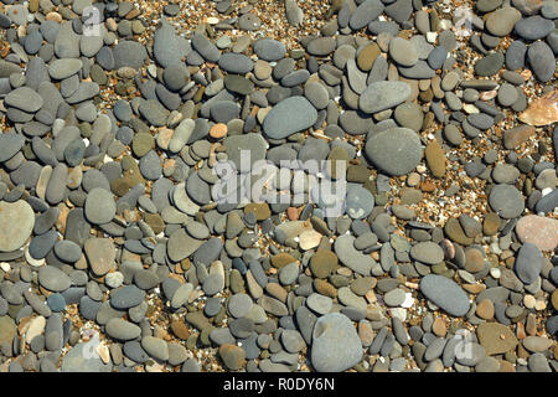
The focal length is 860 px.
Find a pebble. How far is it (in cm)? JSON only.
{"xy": [335, 344], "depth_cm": 92.5}
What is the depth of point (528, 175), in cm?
96.3
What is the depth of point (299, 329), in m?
0.937
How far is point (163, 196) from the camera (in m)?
0.966
